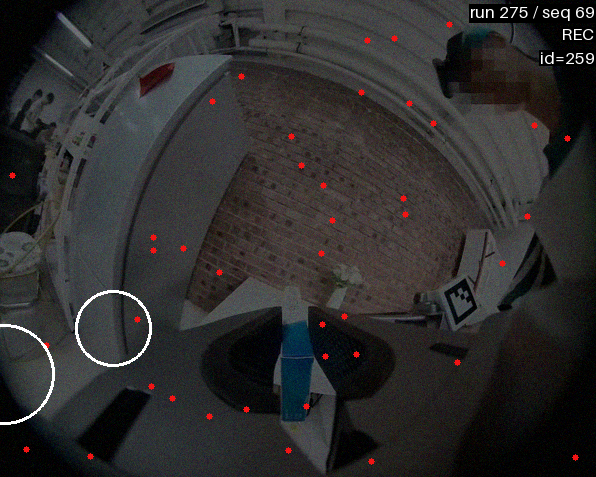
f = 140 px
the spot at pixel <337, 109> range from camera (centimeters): 88.0
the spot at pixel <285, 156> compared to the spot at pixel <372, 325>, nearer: spot at pixel <372, 325>
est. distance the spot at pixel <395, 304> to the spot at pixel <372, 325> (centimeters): 123.2
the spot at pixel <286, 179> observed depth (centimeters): 85.7
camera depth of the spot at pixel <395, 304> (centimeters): 92.1
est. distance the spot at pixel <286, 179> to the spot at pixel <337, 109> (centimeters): 78.1
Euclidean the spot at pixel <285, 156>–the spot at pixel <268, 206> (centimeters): 36.3
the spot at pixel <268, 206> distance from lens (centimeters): 85.2
